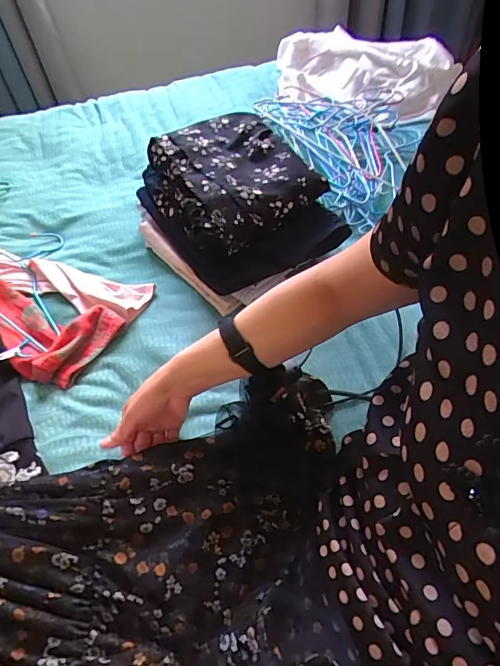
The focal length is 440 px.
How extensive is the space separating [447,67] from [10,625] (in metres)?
1.309

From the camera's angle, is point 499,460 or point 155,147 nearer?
point 499,460

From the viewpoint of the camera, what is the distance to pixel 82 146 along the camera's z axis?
1060 millimetres

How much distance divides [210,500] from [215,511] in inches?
0.53

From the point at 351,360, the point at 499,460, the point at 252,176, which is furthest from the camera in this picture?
the point at 252,176

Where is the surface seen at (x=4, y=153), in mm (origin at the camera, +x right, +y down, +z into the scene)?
(-580, -424, 1043)

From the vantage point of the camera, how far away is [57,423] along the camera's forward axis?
604 mm

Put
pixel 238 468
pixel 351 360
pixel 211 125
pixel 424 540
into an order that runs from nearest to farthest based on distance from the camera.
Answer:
pixel 424 540, pixel 238 468, pixel 351 360, pixel 211 125

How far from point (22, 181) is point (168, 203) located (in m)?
0.448

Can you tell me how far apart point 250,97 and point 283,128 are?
8.16 inches

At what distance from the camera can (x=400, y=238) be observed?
317 mm

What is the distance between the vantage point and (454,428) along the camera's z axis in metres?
0.265

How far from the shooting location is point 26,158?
3.397 ft

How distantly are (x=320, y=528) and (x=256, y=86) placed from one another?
3.724 ft

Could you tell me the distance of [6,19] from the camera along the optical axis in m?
1.306

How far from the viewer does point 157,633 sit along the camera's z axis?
45.2 cm

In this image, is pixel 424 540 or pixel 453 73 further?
pixel 453 73

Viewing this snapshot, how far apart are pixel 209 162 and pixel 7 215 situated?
1.547ft

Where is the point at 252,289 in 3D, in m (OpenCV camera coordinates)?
(0.004, -0.068, 0.694)

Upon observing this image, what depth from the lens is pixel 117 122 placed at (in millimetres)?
1114

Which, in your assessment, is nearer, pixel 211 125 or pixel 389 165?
pixel 211 125

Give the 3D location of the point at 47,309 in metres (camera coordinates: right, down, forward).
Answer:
(-0.342, -0.040, 0.743)

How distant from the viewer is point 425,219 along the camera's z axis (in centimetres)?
28.0
